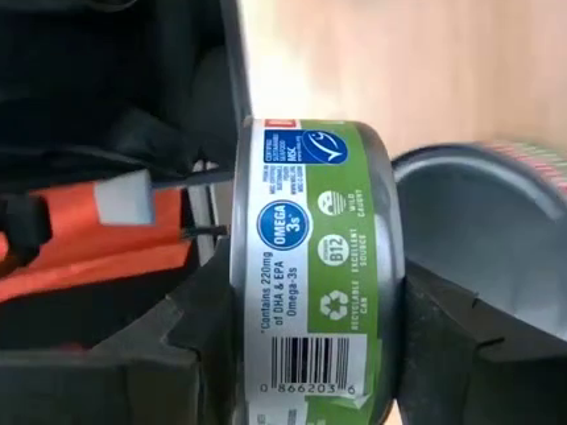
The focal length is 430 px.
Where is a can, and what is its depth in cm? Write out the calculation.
Location: (318, 254)
Opposite edges: (231, 272), (402, 272)
Span in the image = 402 - 231 = 171 px
True span: about 3.4 cm
Distance from the camera = focal length * true span / span in the image = 430 * 3.4 / 171 = 8.5 cm
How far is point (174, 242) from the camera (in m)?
1.973
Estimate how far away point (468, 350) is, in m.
0.063
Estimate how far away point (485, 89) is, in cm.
15.0
